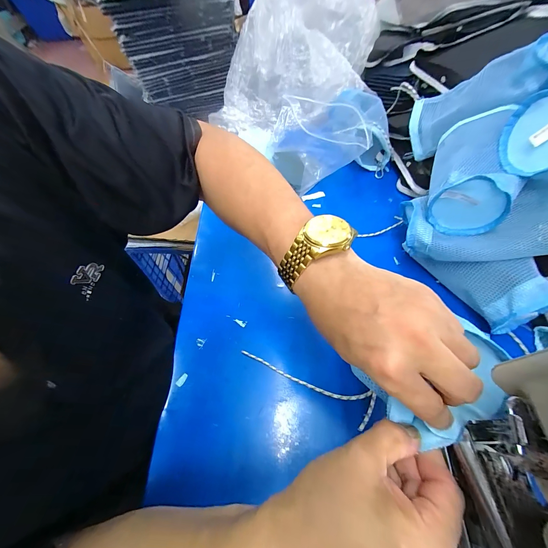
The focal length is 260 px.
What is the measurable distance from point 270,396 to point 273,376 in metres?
0.026

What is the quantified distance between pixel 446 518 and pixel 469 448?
48mm

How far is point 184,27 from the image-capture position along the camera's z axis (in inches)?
26.97

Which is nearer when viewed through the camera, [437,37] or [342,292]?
[342,292]

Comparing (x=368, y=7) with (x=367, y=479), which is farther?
(x=368, y=7)

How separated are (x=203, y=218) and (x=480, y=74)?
0.561 meters

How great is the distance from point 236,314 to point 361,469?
30.6cm

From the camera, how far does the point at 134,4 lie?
2.088ft

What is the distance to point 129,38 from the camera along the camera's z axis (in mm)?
700

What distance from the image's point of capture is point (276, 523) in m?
0.163

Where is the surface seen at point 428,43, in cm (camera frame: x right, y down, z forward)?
(42.5, -63.3, 71.7)

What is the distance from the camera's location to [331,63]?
672 millimetres

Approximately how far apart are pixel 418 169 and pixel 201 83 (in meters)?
0.698

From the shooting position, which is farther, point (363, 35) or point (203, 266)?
point (363, 35)

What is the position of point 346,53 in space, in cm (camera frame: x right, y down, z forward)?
(20.2, -61.2, 72.2)

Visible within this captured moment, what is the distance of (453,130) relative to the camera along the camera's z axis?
0.445 metres

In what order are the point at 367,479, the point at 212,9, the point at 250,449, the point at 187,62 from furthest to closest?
1. the point at 187,62
2. the point at 212,9
3. the point at 250,449
4. the point at 367,479

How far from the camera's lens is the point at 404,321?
15.3cm

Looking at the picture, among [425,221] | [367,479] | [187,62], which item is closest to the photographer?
[367,479]

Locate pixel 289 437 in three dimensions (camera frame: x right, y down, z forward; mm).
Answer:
(20, 213, 339)

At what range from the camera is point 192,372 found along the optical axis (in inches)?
15.48

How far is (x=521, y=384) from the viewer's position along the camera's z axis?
5.16 inches

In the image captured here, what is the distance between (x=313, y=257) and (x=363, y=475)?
0.145 meters
